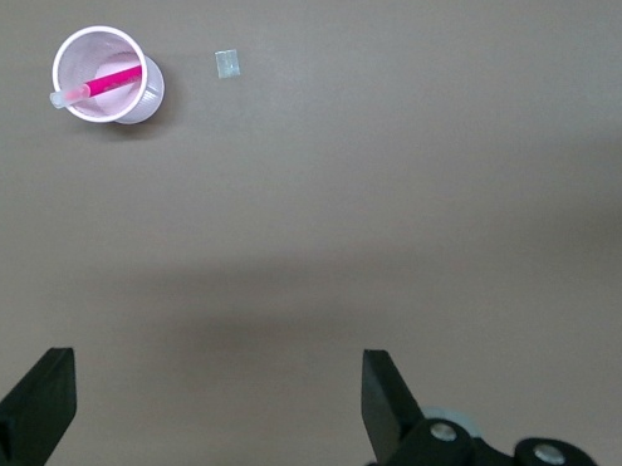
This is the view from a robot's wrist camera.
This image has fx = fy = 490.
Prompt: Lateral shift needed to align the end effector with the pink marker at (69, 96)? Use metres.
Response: Left 0.161 m

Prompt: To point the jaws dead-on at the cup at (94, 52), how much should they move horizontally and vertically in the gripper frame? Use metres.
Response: Left 0.147 m, up 0.158 m

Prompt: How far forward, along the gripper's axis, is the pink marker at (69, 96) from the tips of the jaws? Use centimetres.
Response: Approximately 30.2 cm

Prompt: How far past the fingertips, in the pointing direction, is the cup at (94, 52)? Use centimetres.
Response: Approximately 33.7 cm

